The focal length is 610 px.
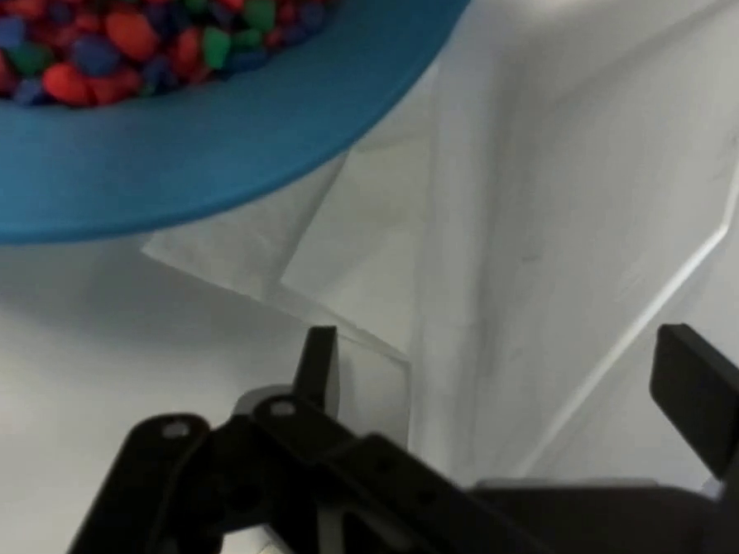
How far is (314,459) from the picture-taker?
0.097 m

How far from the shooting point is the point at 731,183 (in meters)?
0.392

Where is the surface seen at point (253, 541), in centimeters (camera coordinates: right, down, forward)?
(-3.9, 8.9, 20.7)

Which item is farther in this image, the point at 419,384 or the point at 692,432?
the point at 419,384

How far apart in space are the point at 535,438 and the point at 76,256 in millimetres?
252

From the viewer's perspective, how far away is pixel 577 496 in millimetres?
93

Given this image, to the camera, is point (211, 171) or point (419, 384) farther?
point (419, 384)

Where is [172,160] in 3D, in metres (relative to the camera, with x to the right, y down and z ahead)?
(-0.033, -0.019, 0.102)

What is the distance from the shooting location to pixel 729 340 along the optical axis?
0.512 metres

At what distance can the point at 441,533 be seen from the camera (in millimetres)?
76

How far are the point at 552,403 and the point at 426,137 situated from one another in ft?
0.589

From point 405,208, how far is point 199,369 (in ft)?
0.284

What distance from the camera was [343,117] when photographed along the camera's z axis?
0.365 ft

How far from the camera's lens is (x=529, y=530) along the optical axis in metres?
0.085

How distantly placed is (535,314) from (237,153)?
205 millimetres

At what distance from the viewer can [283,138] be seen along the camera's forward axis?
0.355 ft

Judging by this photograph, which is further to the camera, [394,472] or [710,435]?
[710,435]

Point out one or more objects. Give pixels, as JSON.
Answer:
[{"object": "lid", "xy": [582, 179]}]
